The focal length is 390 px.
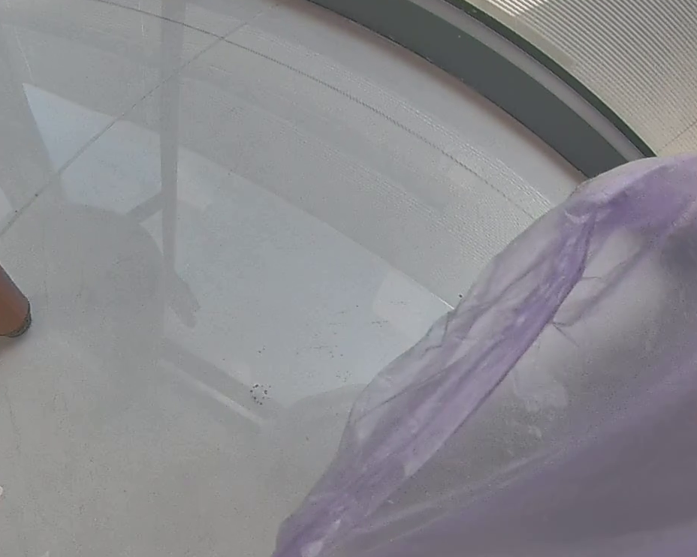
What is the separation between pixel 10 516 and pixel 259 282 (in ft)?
0.637

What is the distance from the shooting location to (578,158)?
0.441m

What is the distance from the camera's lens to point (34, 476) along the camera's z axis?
13.8cm

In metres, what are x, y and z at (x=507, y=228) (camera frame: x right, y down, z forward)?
(0.137, -0.046, 0.345)

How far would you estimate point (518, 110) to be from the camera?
1.429 ft

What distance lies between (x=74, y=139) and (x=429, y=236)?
0.883 feet

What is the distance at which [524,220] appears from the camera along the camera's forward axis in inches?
14.21

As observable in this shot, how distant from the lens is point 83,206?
21.9 centimetres

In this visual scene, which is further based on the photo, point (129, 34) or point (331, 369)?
point (129, 34)

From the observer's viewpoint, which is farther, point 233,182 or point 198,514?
point 233,182

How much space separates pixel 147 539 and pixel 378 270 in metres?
0.215

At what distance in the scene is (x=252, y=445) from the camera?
189 millimetres

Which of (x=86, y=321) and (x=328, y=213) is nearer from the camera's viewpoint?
(x=86, y=321)

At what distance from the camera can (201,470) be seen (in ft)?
0.567

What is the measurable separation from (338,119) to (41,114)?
236 mm

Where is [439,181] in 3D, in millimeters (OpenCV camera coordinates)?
(76, -81, 338)

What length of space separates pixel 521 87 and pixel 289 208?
1.041ft

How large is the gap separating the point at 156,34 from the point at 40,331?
29.9 cm

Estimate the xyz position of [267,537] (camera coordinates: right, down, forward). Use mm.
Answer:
(-37, 131, 168)

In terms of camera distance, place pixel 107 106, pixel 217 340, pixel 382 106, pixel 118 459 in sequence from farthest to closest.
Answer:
pixel 382 106
pixel 107 106
pixel 217 340
pixel 118 459

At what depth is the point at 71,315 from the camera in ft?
0.605

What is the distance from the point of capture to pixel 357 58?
1.274 feet

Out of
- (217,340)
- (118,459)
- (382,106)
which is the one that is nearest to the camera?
(118,459)
